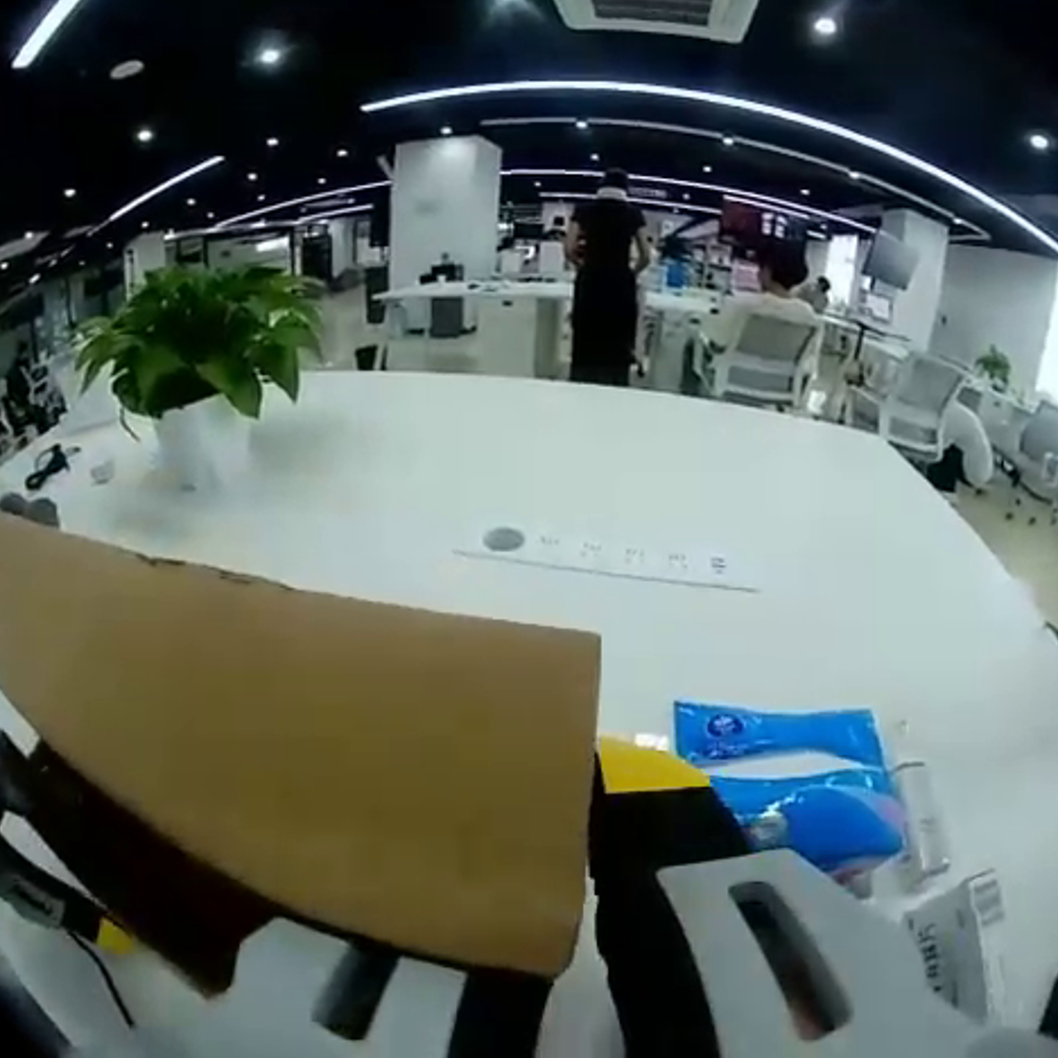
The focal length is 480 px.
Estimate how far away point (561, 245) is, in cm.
453.6
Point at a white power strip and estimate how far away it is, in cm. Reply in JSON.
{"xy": [500, 543], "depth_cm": 45.7}
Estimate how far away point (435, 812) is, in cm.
6.9
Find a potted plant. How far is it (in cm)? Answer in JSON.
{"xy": [195, 344], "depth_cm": 40.2}
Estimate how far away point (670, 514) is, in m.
0.525
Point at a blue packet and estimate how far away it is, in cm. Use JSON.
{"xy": [713, 731], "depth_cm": 22.5}
